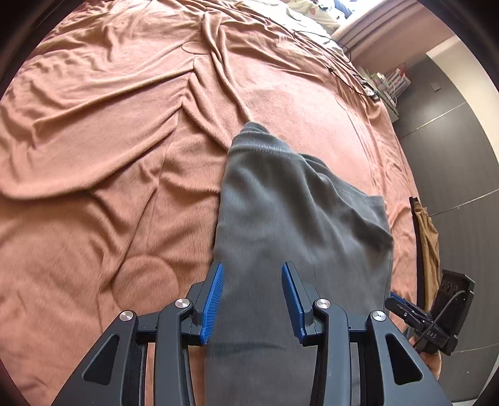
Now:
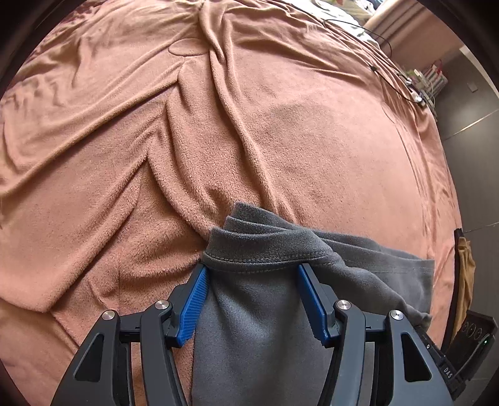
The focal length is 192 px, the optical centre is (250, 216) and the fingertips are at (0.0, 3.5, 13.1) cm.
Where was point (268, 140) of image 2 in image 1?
[252, 106]
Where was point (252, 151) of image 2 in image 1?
[244, 108]
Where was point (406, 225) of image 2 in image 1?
[355, 174]
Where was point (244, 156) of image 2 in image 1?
[240, 111]
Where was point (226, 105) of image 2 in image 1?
[227, 85]
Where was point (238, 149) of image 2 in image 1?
[236, 108]
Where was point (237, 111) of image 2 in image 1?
[234, 89]
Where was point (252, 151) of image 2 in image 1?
[245, 108]
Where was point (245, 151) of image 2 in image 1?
[240, 108]
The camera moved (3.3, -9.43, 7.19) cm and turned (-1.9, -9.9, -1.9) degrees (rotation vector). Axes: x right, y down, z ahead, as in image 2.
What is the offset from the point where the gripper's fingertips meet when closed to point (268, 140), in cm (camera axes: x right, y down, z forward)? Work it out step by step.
Match in image 1: (252, 106)
Lens distortion: too large to triangulate
Depth by eye ≈ 15.5 cm
Right of the camera ≈ 1.5 cm
Down from the camera ≈ -6.5 cm
Offset = (right, down, depth) - fingertips = (1.5, -6.5, 15.5) - (0.0, 3.5, 13.1) = (1.5, -10.0, 2.4) cm
Between the fingers? no
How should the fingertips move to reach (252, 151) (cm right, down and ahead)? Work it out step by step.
Match in image 1: (244, 108)
Lens distortion: too large to triangulate
Depth by eye ≈ 13.6 cm
Right of the camera ≈ 0.1 cm
Down from the camera ≈ -4.8 cm
Offset = (right, down, depth) - fingertips = (0.1, -4.8, 13.6) - (0.0, 3.5, 13.1) = (0.1, -8.3, 0.5) cm
Between the fingers? no
